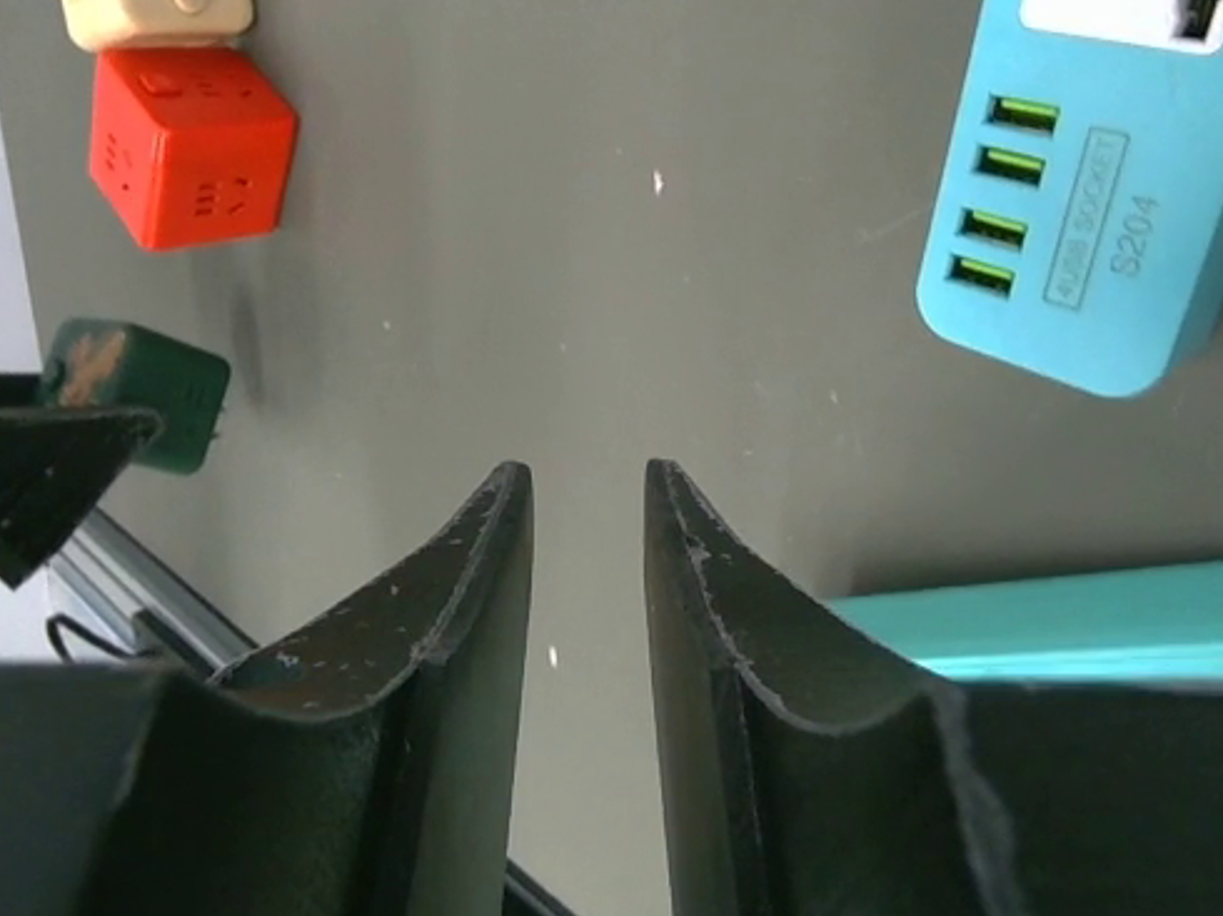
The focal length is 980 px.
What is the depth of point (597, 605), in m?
0.340
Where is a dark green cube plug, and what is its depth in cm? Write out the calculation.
Location: (103, 363)
Edges: (48, 359), (216, 424)
Apparent size = sqrt((216 - 48)^2 + (424 - 359)^2) = 180 px
True size: about 7.7 cm
Distance = focal length * true size / apparent size = 980 * 7.7 / 180 = 41.9 cm
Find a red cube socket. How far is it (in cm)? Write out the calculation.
Location: (193, 136)
Edges: (91, 149), (293, 149)
Apparent size = 293 - 91 = 202 px
True size: about 8.2 cm
Distance = focal length * true size / apparent size = 980 * 8.2 / 202 = 39.8 cm
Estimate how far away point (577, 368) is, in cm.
32.0
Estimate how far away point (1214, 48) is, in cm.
15.6
